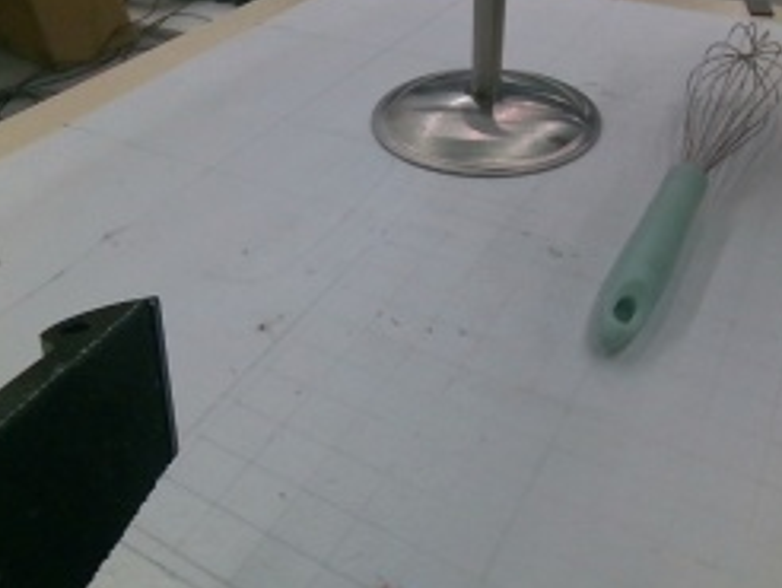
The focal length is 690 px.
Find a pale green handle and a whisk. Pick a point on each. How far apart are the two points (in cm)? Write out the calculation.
Pale green handle: at (643, 265), depth ≈ 30.4 cm
Whisk: at (739, 84), depth ≈ 49.7 cm
Difference in the image plane ≈ 18.8 cm
Depth difference = 49.7 - 30.4 = 19.3 cm
Distance = √(difference in the image plane² + depth difference²) = √(18.8² + 19.3²) = 26.9 cm
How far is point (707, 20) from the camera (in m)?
0.593
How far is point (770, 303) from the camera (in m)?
0.317
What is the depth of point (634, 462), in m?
0.253
